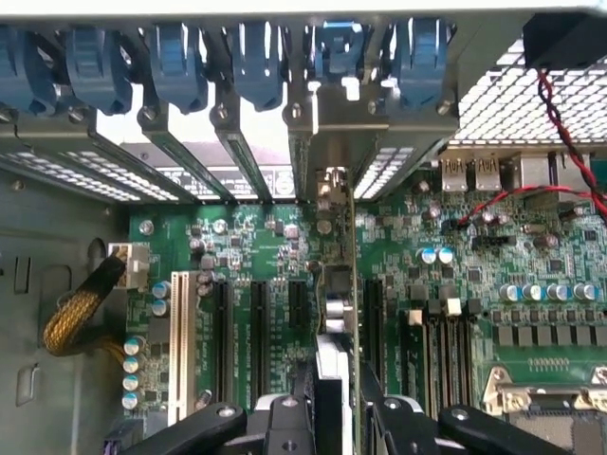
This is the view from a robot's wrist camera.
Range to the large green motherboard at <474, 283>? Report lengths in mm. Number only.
207
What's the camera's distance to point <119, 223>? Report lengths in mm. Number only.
214
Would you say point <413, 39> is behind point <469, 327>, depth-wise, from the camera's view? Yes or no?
No.
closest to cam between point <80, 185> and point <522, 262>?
point <80, 185>
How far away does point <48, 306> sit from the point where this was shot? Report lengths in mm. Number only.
157
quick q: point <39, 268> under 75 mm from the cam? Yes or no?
No.
